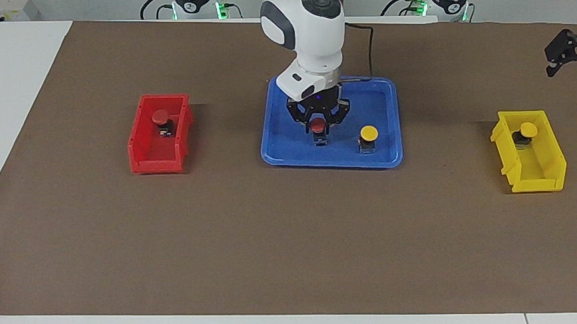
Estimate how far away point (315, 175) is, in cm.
95.1
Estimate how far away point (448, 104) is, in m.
1.07
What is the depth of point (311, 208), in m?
0.90
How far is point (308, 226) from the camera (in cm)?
88.1
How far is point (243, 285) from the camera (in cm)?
81.1
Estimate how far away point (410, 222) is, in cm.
89.3
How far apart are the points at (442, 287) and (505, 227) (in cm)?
19.9
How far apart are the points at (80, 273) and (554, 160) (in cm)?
104.2
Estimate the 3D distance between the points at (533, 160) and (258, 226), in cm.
66.3
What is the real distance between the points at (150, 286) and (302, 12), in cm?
61.1
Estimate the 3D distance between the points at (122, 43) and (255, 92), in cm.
43.2
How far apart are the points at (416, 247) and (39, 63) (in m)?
1.09
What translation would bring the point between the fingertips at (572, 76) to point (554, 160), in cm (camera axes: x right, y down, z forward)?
5.6, 18.2, 15.9
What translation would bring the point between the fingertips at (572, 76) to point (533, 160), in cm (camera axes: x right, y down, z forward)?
3.1, 18.8, 20.2
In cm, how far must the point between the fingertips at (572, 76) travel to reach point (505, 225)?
34.4
